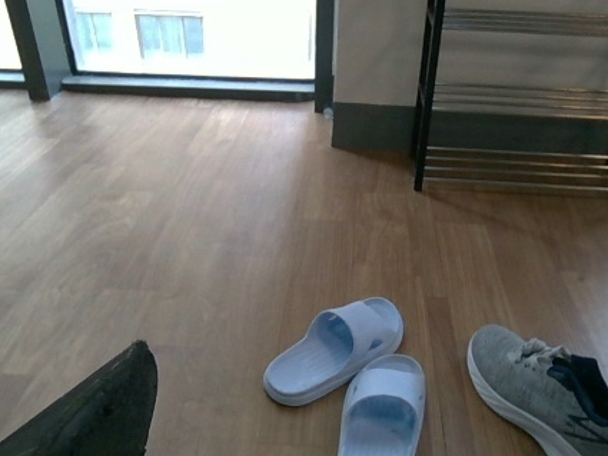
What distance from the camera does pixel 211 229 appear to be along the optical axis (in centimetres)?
110.1

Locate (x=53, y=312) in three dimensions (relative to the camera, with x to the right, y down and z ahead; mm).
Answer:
(-385, 130, 891)

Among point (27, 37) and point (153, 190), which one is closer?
point (153, 190)

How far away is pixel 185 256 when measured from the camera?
3.353 feet

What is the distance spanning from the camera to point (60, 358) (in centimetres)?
80.1

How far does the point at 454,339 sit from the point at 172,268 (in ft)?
1.598

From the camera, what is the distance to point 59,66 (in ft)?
6.252

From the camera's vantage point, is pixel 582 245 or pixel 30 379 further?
pixel 582 245

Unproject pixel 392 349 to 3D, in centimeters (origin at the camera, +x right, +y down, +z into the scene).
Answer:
(12.5, 17.1, 79.4)

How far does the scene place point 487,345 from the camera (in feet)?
2.443

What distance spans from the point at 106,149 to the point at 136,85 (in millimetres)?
505

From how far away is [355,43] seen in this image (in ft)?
4.322

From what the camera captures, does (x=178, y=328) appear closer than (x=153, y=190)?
Yes

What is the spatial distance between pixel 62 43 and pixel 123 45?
9.63 inches

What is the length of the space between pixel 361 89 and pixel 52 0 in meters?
1.119

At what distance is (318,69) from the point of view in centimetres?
163.8

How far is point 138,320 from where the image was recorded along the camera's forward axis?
2.843 ft

